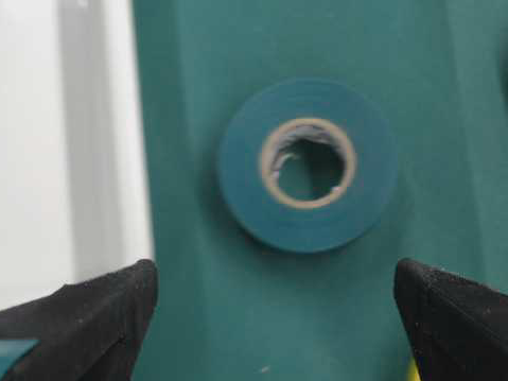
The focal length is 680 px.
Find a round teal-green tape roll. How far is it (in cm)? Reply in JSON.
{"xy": [315, 110], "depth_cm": 27.0}
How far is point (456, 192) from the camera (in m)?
0.278
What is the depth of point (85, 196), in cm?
28.7
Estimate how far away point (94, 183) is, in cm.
28.7
